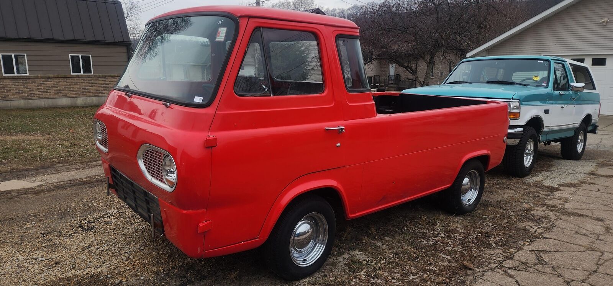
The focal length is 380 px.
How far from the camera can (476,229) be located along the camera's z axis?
429cm

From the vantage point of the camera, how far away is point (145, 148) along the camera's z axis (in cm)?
262

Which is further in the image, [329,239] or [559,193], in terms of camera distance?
[559,193]

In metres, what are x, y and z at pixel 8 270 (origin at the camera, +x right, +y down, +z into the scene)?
(-2.48, 1.06, 3.15)

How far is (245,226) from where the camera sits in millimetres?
2629

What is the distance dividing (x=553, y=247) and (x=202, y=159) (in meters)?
3.67

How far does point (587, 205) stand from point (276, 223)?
468 cm

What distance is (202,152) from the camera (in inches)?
91.0

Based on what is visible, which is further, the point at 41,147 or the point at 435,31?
the point at 435,31

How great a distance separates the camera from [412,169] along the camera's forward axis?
3693 millimetres

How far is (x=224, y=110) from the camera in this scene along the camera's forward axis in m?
2.50

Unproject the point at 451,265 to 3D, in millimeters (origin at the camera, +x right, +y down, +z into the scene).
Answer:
(1329, 1127, 3463)

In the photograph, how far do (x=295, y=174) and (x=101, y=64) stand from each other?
58.8 ft

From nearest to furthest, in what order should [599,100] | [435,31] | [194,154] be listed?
1. [194,154]
2. [599,100]
3. [435,31]

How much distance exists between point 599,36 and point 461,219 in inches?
559

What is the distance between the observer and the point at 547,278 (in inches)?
129

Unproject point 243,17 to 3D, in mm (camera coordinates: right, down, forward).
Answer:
(-445, -885, 2668)

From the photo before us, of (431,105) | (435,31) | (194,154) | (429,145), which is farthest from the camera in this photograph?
(435,31)

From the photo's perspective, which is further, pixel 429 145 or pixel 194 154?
pixel 429 145

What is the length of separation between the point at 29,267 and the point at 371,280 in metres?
2.88

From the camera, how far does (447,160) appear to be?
4.08m

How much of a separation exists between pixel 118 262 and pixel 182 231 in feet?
4.18

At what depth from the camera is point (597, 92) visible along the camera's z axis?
28.3 feet
